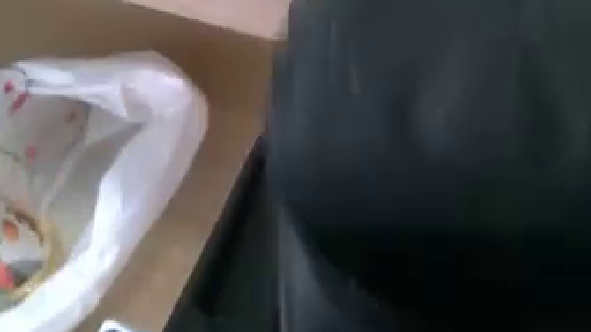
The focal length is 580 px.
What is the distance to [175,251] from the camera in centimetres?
40.0

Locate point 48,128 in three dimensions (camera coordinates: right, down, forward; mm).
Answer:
(-190, -29, 459)

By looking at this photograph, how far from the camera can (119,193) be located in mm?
363

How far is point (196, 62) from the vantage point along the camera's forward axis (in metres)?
0.476

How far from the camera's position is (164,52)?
1.626 feet

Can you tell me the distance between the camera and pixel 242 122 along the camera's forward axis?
43.0 cm

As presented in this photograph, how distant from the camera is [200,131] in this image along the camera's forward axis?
40.3 cm

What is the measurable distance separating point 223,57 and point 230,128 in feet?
0.228

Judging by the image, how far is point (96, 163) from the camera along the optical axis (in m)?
0.451

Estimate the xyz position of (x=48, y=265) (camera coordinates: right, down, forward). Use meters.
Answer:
(-0.176, 0.071, 0.425)

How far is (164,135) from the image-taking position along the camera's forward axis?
1.237 feet

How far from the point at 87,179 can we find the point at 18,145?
62 mm

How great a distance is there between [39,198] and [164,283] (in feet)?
0.468

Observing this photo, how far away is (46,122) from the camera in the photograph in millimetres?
455

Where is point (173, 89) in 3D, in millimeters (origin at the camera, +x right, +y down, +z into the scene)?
(-79, -50, 384)

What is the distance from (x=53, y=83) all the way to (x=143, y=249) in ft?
0.418
